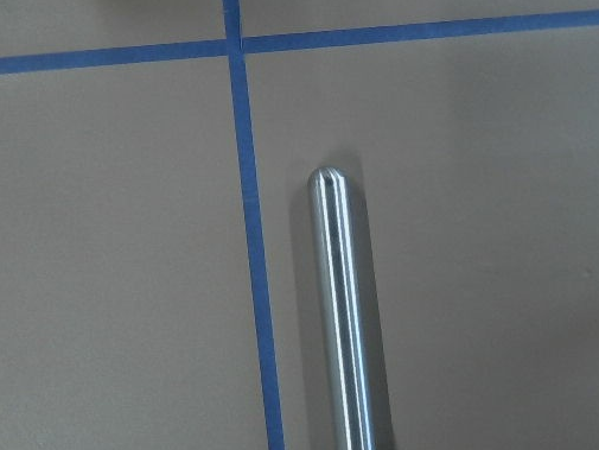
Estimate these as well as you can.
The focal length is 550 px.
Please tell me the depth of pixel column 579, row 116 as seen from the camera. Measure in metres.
roughly 0.337 metres
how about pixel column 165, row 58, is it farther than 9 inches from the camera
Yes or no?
yes
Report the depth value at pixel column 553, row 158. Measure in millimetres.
roughly 337 millimetres
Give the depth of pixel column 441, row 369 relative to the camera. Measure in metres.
roughly 0.340 metres
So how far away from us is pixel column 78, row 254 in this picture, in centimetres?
roughly 33.3 centimetres
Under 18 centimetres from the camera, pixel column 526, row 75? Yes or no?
no
